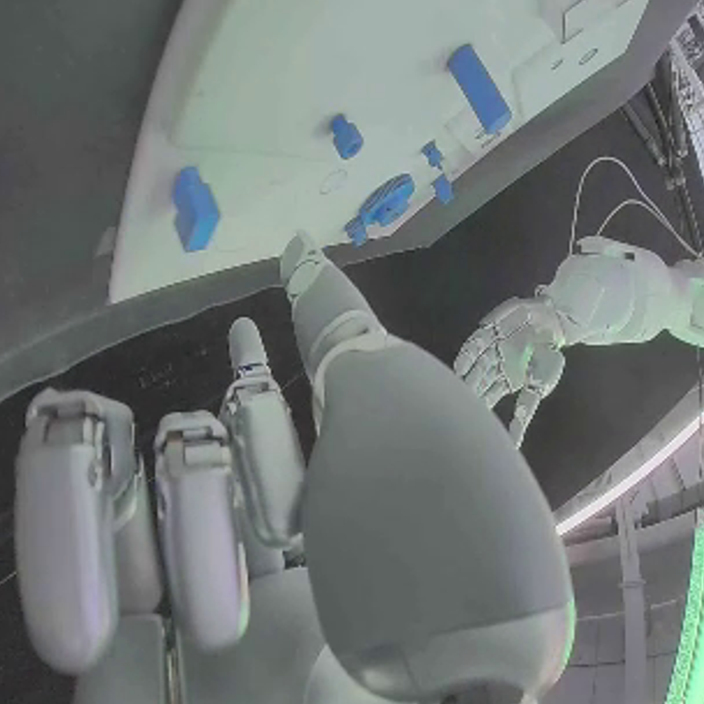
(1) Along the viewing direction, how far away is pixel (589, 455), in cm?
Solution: 107.1 cm
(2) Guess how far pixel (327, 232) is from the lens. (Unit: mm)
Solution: 306 mm
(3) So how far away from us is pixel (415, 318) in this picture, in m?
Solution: 1.088 m
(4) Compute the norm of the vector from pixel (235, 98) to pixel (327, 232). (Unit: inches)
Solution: 8.7 in
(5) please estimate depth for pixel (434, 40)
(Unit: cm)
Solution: 11.0 cm
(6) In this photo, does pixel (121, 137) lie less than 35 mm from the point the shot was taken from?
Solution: No
